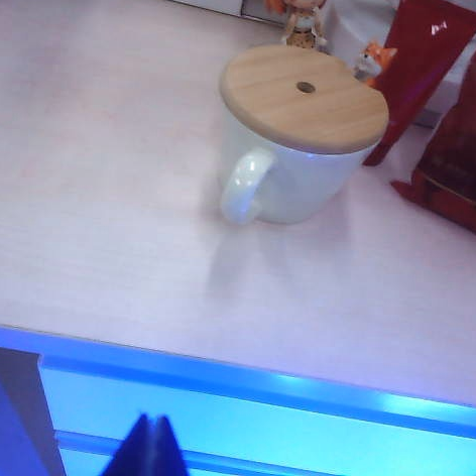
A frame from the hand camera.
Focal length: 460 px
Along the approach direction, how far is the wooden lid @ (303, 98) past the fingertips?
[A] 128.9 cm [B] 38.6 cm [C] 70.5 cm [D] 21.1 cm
D
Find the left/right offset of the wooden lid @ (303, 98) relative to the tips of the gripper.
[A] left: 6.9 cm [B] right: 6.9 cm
B
